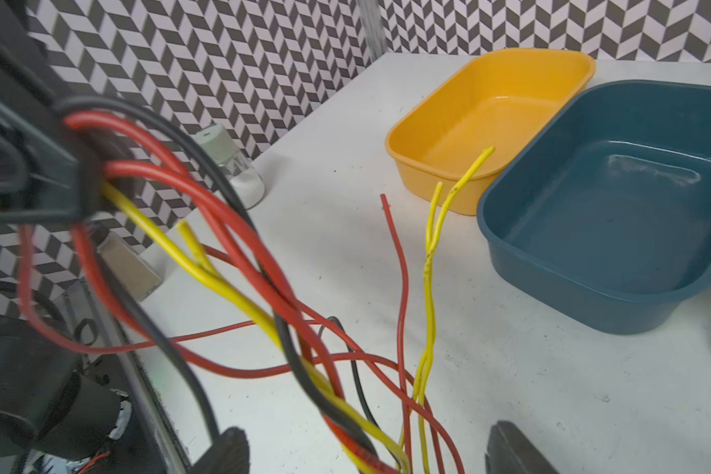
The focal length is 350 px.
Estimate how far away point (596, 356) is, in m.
0.268
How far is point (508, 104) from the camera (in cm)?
52.9
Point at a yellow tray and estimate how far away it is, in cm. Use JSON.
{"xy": [497, 102], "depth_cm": 54.3}
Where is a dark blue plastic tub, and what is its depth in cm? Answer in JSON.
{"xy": [617, 212], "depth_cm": 33.7}
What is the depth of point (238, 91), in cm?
66.9
